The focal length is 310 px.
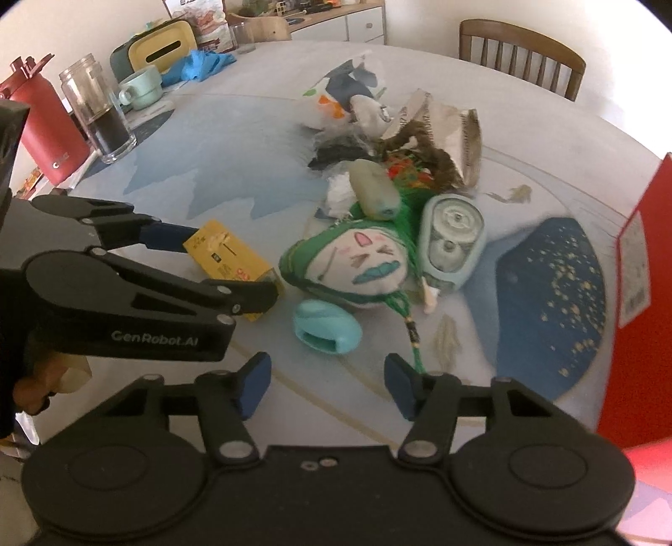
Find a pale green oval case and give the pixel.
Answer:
[375, 191]

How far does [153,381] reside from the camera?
0.080 meters

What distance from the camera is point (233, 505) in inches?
1.61

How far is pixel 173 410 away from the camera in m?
0.078

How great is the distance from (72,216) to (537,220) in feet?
1.076

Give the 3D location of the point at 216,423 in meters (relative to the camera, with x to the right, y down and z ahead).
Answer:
(-0.027, 0.032, 0.065)

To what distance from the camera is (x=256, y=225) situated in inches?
9.39

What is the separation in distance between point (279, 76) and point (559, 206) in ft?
1.475

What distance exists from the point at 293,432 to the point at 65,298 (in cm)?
12.7

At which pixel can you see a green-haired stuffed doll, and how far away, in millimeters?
(357,269), 157 millimeters

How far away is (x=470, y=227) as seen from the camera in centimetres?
19.8

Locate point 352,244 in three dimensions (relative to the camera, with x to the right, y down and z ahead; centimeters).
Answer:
(1.1, -2.3, 16.4)

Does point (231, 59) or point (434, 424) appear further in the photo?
point (231, 59)

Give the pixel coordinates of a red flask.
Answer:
[38,130]

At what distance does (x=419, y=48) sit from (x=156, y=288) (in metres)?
1.294

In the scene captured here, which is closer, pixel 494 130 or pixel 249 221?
pixel 249 221

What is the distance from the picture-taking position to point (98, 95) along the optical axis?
28.0 cm

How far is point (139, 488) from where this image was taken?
0.039 meters

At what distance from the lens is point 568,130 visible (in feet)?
0.948

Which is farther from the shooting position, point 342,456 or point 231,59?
point 231,59

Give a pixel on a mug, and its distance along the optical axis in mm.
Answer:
(141,88), 422 mm

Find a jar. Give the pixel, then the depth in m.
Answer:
(99, 114), 0.296 m
